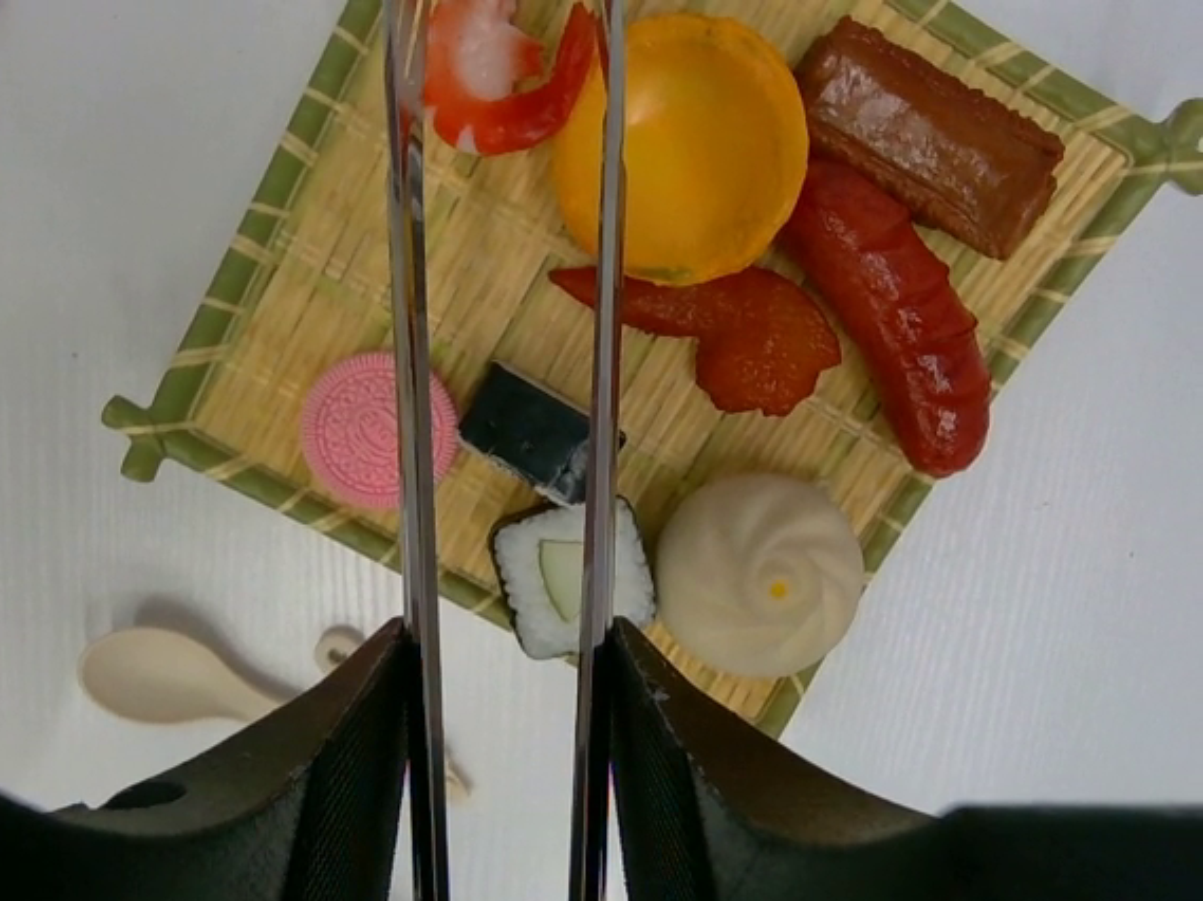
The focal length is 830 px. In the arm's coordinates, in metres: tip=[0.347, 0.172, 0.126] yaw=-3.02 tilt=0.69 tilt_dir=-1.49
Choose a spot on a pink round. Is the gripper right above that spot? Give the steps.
Pink round: at (349, 417)
Where the gripper would land: (501, 532)
Gap right in the image: about -0.043 m
Gap up in the image: about 0.031 m
Image right, in the arm's axes = (cos(yaw), sin(yaw)) = (cos(-3.02), sin(-3.02)) = (-0.993, -0.121)
Image up, in the arm's axes = (-sin(yaw), cos(yaw)) = (0.121, -0.993)
Move = gap right * image right + gap up * image up = -0.043 * (-0.993, -0.121) + 0.031 * (0.121, -0.993) = (0.046, -0.026) m
New position = tip + move = (0.347, 0.172) + (0.046, -0.026) = (0.393, 0.146) m
Distance to move = sqrt(0.046^2 + (-0.026)^2) = 0.053 m
Lined up (within 0.02 m)? 0.053 >= 0.02, so no
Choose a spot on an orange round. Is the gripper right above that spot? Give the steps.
Orange round: at (717, 132)
Where the gripper would land: (501, 532)
Gap right in the image: about 0.053 m
Gap up in the image: about 0.103 m
Image right, in the arm's axes = (cos(yaw), sin(yaw)) = (cos(-3.02), sin(-3.02)) = (-0.993, -0.121)
Image up, in the arm's axes = (-sin(yaw), cos(yaw)) = (0.121, -0.993)
Move = gap right * image right + gap up * image up = 0.053 * (-0.993, -0.121) + 0.103 * (0.121, -0.993) = (-0.040, -0.109) m
New position = tip + move = (0.347, 0.172) + (-0.040, -0.109) = (0.307, 0.063) m
Distance to move = sqrt((-0.040)^2 + (-0.109)^2) = 0.116 m
Lined up (within 0.02 m)? 0.116 >= 0.02, so no
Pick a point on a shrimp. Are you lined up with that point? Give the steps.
Shrimp: at (480, 53)
Where the gripper would land: (501, 532)
Gap right in the image: about -0.005 m
Gap up in the image: about 0.123 m
Image right, in the arm's axes = (cos(yaw), sin(yaw)) = (cos(-3.02), sin(-3.02)) = (-0.993, -0.121)
Image up, in the arm's axes = (-sin(yaw), cos(yaw)) = (0.121, -0.993)
Move = gap right * image right + gap up * image up = -0.005 * (-0.993, -0.121) + 0.123 * (0.121, -0.993) = (0.020, -0.122) m
New position = tip + move = (0.347, 0.172) + (0.020, -0.122) = (0.367, 0.050) m
Distance to move = sqrt(0.020^2 + (-0.122)^2) = 0.124 m
Lined up (within 0.02 m)? 0.124 >= 0.02, so no
